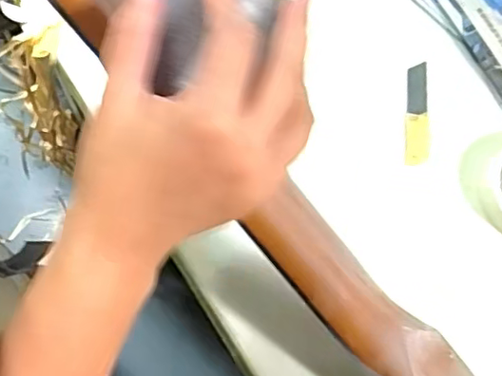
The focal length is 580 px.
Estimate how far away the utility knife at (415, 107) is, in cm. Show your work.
Opposite edges: (417, 64), (416, 165)
True span parallel to the image plane ≈ 8.7 cm
Apparent span = √((417 − 416)² + (165 − 64)²) = 101 px
Distance from the camera = focal length × true span ÷ apparent span = 580 × 8.7 ÷ 101 = 50.0 cm
